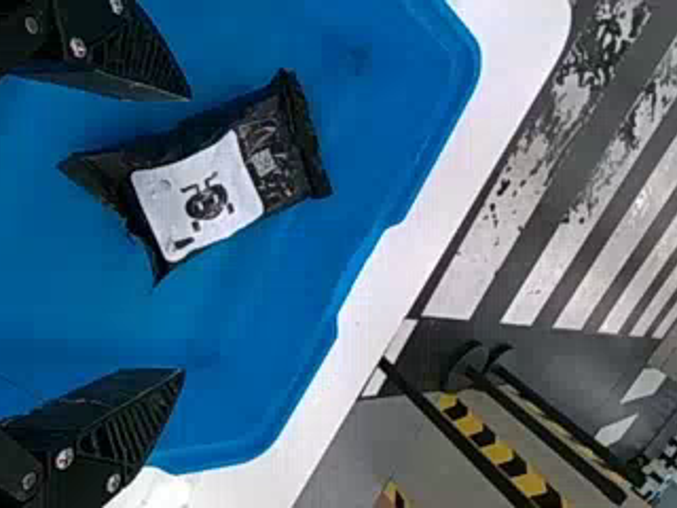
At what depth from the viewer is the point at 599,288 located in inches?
123.71

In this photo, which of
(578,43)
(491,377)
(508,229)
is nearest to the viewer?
(578,43)

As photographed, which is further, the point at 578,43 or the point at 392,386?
the point at 392,386

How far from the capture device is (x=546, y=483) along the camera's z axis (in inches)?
82.33

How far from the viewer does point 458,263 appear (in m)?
1.944

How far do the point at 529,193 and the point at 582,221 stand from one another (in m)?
0.664

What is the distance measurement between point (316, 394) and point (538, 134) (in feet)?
5.563

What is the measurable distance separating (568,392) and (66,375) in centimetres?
442.1

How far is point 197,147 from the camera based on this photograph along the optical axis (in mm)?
244

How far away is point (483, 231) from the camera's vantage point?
1.942m

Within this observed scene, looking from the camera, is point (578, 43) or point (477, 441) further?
point (477, 441)

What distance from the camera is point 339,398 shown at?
510 mm

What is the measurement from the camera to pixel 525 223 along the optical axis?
210.4 centimetres

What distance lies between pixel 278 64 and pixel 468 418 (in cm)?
243.6

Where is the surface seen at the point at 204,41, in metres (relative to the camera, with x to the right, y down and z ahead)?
(-0.073, -0.116, 0.248)

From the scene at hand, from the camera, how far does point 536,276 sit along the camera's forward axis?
8.043 ft

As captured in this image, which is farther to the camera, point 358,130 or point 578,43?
point 578,43

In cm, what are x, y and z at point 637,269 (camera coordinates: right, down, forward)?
(229.0, 12.2, 343.1)

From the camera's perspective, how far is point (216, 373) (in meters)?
0.361

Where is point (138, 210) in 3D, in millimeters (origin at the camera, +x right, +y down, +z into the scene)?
(-103, -22, 237)

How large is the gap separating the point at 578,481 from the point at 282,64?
257.8 cm

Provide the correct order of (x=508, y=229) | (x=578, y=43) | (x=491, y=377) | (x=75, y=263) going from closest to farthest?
(x=75, y=263), (x=578, y=43), (x=508, y=229), (x=491, y=377)

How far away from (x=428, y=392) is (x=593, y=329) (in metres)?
1.873
